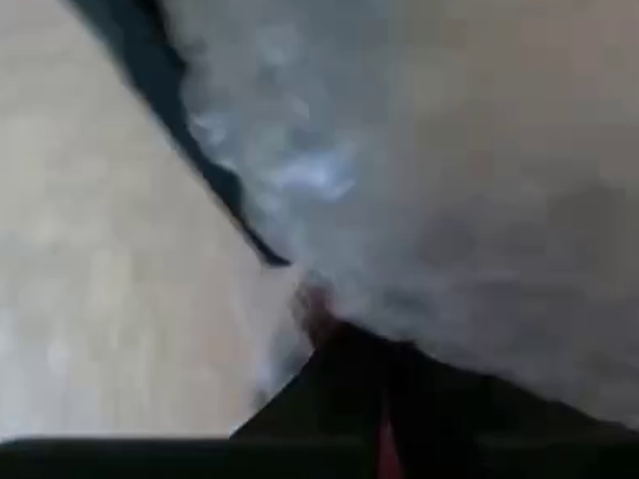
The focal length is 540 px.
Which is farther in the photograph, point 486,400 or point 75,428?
point 75,428

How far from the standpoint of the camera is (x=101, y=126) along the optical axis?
0.203 meters

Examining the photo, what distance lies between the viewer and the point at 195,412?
0.193 m

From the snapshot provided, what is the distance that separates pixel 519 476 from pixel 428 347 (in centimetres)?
3.4

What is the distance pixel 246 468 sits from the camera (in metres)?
0.034

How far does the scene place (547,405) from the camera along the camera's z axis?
63mm

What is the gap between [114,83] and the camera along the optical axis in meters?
0.203

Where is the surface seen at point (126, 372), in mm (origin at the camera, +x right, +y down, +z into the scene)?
(-71, 49, 200)

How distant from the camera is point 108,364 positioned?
0.201 meters

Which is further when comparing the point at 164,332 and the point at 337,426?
the point at 164,332

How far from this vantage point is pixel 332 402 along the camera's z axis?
0.064 meters

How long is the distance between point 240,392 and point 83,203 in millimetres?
92

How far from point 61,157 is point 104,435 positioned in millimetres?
106

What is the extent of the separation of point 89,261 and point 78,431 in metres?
0.064

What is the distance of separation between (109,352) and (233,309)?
0.052 metres

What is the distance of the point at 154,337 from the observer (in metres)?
0.197

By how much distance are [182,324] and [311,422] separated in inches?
5.68

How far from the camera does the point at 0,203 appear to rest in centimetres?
21.3

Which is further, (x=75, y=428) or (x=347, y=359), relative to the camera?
(x=75, y=428)

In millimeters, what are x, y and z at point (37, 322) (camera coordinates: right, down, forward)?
(-109, 32, 209)

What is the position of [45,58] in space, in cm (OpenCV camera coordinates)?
(-10.7, -7.0, 21.0)
